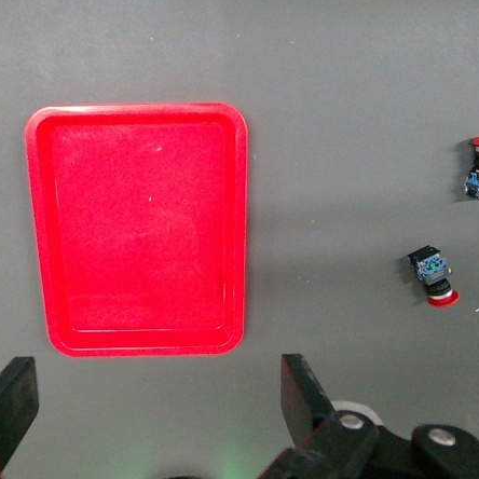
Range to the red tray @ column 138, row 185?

Approx. 53.9 cm

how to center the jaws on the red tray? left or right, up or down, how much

Left: 5.2 cm / up: 8.0 cm

